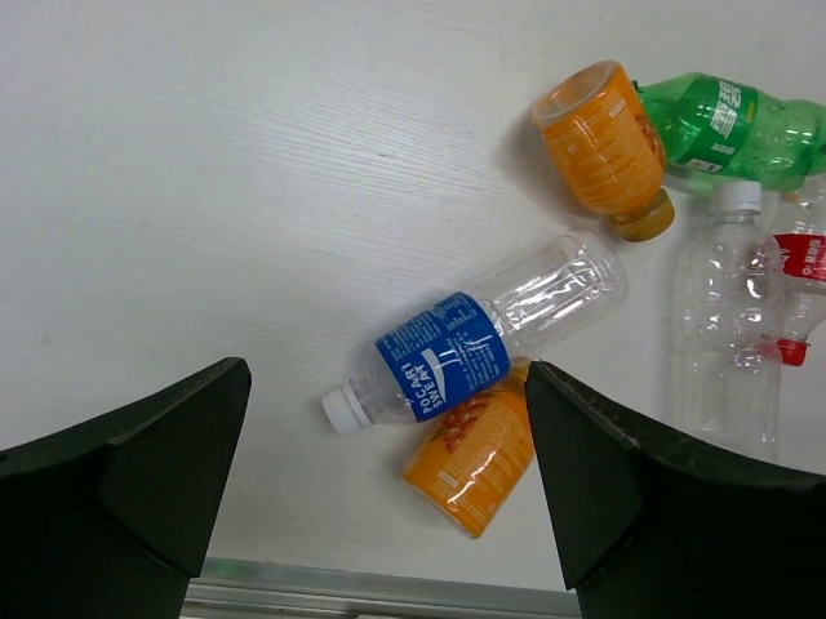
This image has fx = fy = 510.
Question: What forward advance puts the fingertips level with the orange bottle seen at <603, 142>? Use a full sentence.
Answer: Ignoring sideways offset, the orange bottle seen at <603, 142> is ahead of the fingertips along the gripper's pointing direction by 19.4 cm.

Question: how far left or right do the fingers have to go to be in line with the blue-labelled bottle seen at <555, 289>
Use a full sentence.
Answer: To be in line with the blue-labelled bottle seen at <555, 289>, the fingertips should slide 10.5 cm right.

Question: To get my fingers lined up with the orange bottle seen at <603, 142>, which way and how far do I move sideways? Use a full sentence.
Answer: Centering the tool tip on the orange bottle seen at <603, 142> calls for a sideways translation of 12.6 cm right.

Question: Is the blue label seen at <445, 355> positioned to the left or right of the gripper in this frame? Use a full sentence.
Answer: Measured against the claw, the blue label seen at <445, 355> lies right.

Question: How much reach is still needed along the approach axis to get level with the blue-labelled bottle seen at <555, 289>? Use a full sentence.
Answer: The blue-labelled bottle seen at <555, 289> lies ahead of the gripper tips, along the gripper axis, by 14.4 cm.

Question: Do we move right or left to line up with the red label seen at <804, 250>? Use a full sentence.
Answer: Measured against the claw, the red label seen at <804, 250> lies right.

